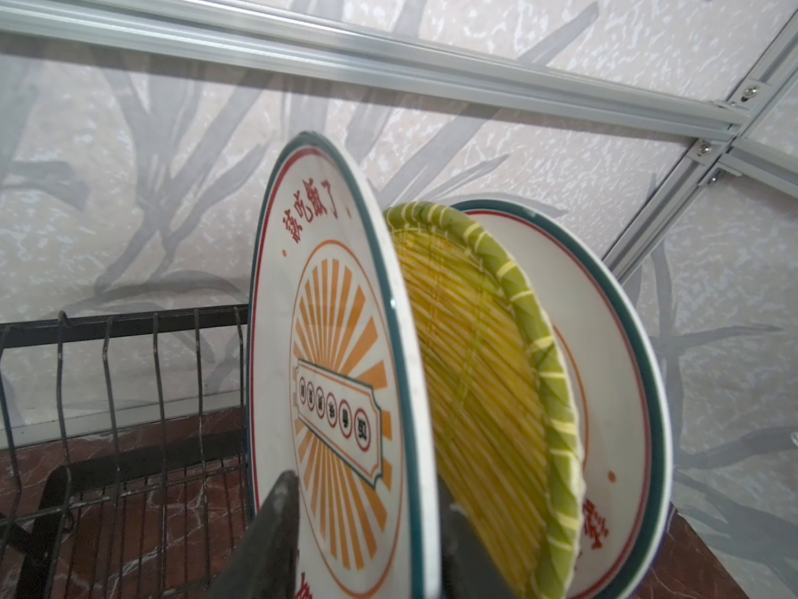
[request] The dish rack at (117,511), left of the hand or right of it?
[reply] left
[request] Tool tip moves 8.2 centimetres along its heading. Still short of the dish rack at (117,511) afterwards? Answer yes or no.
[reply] Yes
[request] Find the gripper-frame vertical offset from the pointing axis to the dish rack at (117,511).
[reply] 25.7 centimetres down
